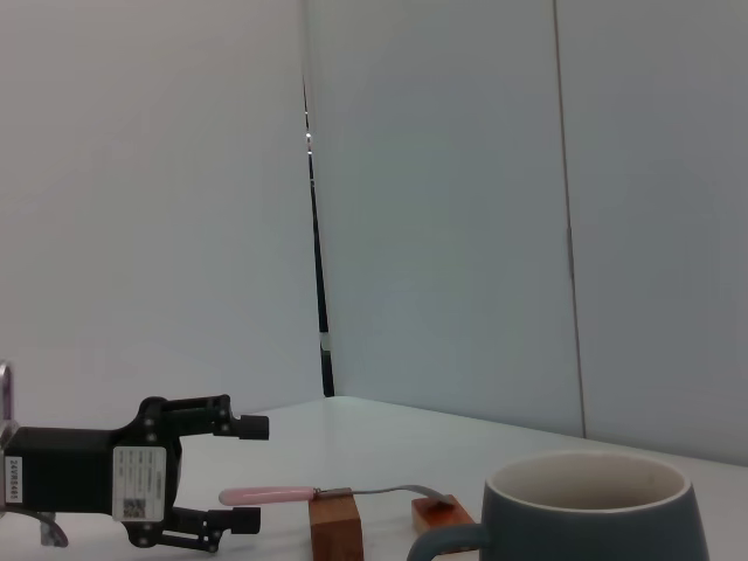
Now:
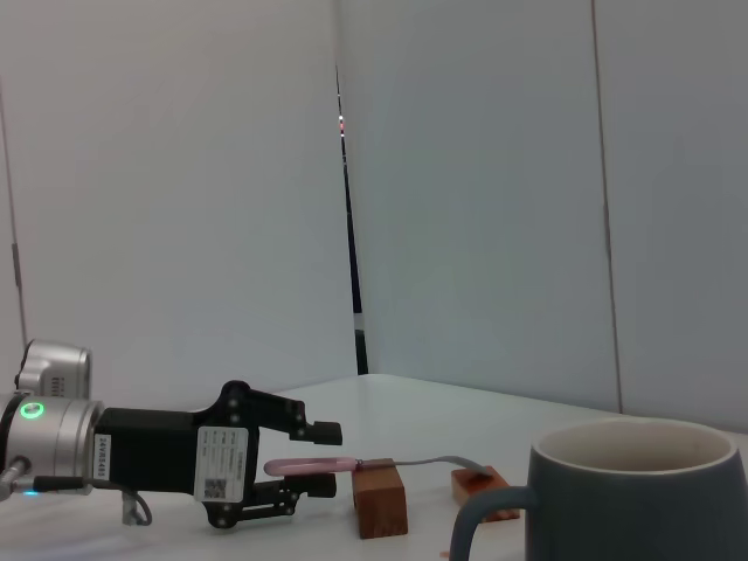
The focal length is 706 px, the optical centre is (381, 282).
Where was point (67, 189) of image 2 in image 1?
[22, 204]
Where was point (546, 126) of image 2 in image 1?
[512, 149]
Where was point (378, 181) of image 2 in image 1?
[345, 201]
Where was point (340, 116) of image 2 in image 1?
[308, 133]
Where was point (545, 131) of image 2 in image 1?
[511, 154]
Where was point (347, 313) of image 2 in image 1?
[312, 332]
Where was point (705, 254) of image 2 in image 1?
[667, 279]
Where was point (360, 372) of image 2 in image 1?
[326, 394]
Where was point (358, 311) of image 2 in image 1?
[324, 330]
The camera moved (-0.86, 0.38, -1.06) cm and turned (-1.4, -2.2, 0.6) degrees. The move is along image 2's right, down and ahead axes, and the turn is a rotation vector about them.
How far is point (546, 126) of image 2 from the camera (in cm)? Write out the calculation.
In image 1: (512, 149)
Lens distortion: small
Without the rotation = (512, 149) rotated by (1.4, 2.2, -0.6) degrees = (539, 128)
Shift in x = 539 - 546 = -7 px, too small to triangulate
Depth by eye: about 70.7 cm
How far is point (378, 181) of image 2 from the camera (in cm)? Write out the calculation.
In image 1: (345, 201)
Lens distortion: small
Without the rotation = (345, 201) rotated by (1.4, 2.2, -0.6) degrees = (371, 184)
Shift in x = 371 - 378 = -7 px, too small to triangulate
Depth by eye: about 93.0 cm
